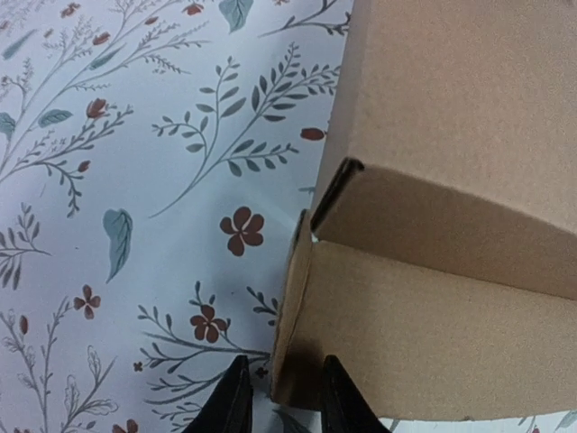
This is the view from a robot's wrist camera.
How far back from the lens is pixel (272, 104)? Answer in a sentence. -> From the lens, pixel (272, 104) is about 0.126 m away.
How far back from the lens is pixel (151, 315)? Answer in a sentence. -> From the lens, pixel (151, 315) is about 0.100 m away.
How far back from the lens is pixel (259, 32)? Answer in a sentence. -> From the lens, pixel (259, 32) is about 0.138 m away.
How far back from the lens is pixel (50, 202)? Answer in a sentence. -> From the lens, pixel (50, 202) is about 0.108 m away.
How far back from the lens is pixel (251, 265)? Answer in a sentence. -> From the lens, pixel (251, 265) is about 0.107 m away.
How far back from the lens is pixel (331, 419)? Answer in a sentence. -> From the lens, pixel (331, 419) is about 0.074 m away.
